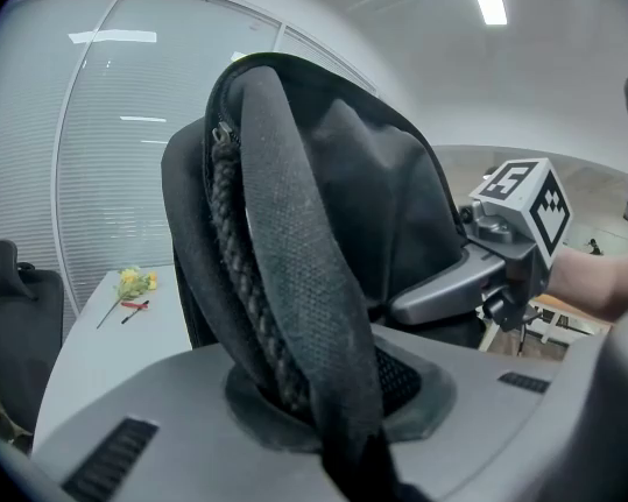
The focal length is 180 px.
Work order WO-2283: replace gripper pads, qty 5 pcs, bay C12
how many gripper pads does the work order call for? It calls for 5 pcs.
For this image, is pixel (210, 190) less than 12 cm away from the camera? yes
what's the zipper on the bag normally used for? It's used to open and close the bag.
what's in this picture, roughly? A wide-angle wrist-camera view of a dark bag close up in an office-like room, with a second gripper carrying a black-and-white marker cube on the right and yellow flowers on a white table at left.
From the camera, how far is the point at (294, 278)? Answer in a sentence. The camera is 6.0 cm from the point at (294, 278).
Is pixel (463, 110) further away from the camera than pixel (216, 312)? yes
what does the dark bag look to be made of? It looks like woven fabric.
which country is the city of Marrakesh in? Morocco
